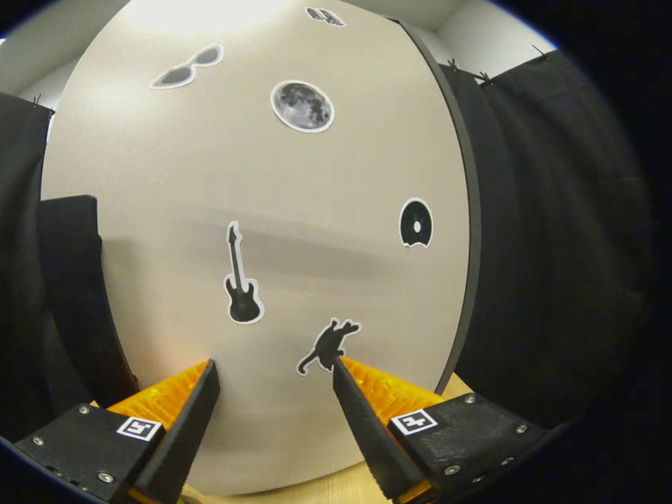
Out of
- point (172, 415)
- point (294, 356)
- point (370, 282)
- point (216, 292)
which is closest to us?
point (172, 415)

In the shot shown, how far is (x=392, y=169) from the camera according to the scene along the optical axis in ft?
0.658

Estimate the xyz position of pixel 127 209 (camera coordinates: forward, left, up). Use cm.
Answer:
(9.8, 10.8, 2.6)

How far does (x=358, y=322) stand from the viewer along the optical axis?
0.623 feet

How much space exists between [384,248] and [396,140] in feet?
0.359

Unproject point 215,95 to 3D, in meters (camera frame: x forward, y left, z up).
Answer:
(0.118, 0.068, 0.114)

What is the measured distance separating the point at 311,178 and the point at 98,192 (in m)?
0.131

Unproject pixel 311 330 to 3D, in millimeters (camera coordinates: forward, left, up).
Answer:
(167, 15, -61)

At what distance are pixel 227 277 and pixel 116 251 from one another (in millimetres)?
66

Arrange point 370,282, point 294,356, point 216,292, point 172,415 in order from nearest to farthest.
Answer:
point 172,415 → point 216,292 → point 294,356 → point 370,282

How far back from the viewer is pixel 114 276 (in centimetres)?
9.6

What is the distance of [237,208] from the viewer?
134 mm

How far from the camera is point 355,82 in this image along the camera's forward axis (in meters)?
0.179

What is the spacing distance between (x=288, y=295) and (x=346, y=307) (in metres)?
0.048

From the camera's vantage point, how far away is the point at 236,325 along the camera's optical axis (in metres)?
0.138

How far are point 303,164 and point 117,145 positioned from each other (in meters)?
0.117

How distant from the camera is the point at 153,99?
0.315 ft

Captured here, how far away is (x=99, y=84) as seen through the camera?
70 millimetres

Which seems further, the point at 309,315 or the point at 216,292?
the point at 309,315

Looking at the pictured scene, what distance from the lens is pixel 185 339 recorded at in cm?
12.1

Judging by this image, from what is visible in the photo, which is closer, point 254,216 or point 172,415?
point 172,415

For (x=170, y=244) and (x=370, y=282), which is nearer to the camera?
(x=170, y=244)

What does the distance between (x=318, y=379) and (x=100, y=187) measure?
211 millimetres
